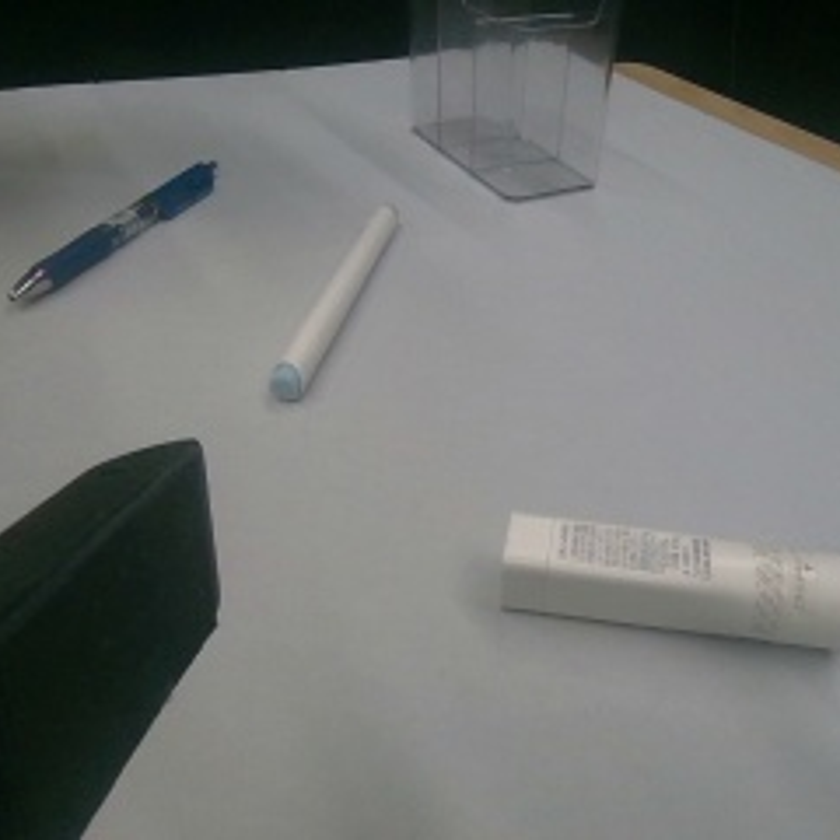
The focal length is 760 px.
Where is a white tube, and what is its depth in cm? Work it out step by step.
Location: (684, 579)
Opposite edges: (675, 632), (687, 538)
Apparent span = sqrt((687 - 675)^2 + (632 - 538)^2) = 95 px
Physical span: about 2.4 cm
Distance from the camera = focal length * physical span / apparent span = 760 * 2.4 / 95 = 19.2 cm
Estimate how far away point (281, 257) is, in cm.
34.7
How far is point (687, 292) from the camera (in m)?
0.343
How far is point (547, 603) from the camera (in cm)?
19.6
